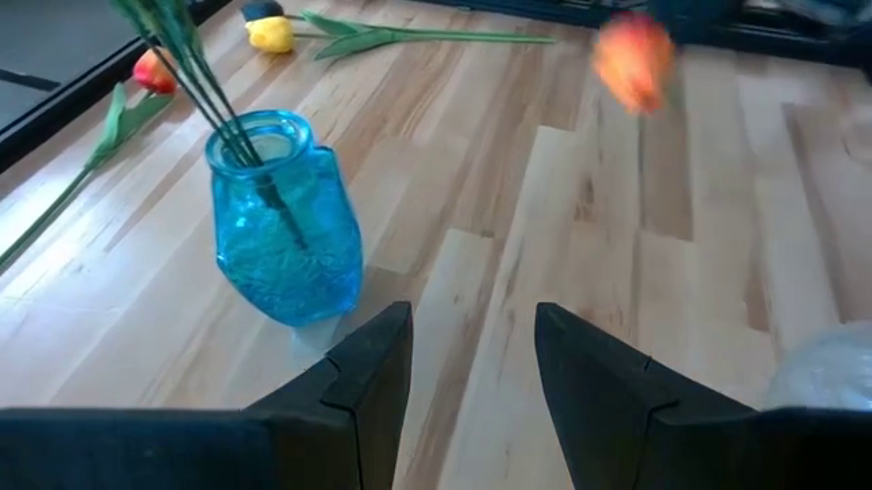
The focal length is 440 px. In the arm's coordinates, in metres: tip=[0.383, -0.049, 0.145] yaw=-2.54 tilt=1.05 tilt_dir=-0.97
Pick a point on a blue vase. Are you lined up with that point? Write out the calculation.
Blue vase: at (285, 223)
Where the gripper would land if it went straight down: (456, 477)
Offset right in the image ~ -0.083 m
Offset up in the image ~ 0.088 m
Image right, in the arm's axes = (cos(yaw), sin(yaw)) = (cos(-2.54), sin(-2.54)) = (-0.824, -0.566)
Image up, in the arm's axes = (-sin(yaw), cos(yaw)) = (0.566, -0.824)
Move = offset right * image right + offset up * image up = -0.083 * (-0.824, -0.566) + 0.088 * (0.566, -0.824) = (0.118, -0.026) m
New position = tip + move = (0.383, -0.049) + (0.118, -0.026) = (0.501, -0.075) m
Length of the move = sqrt(0.118**2 + (-0.026)**2) = 0.121 m
Lined up (within 0.02 m)? 0.121 >= 0.02, so no
